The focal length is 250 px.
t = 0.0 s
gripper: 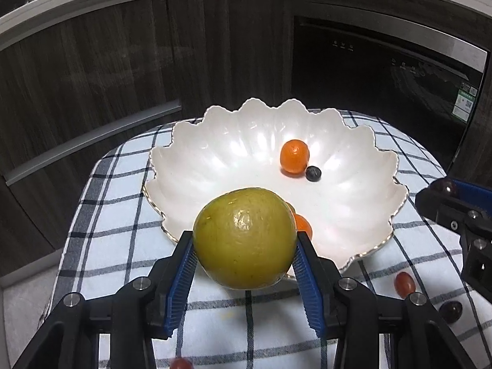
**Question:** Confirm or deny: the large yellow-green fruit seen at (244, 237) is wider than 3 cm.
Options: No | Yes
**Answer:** Yes

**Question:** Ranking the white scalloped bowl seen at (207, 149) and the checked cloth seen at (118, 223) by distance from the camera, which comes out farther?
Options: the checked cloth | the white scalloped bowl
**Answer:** the white scalloped bowl

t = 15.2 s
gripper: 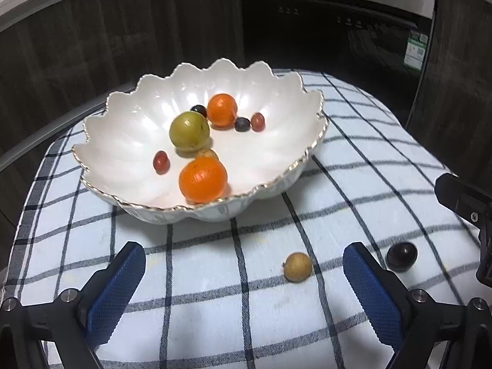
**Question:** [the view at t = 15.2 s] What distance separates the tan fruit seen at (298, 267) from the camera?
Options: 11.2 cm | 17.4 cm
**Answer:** 17.4 cm

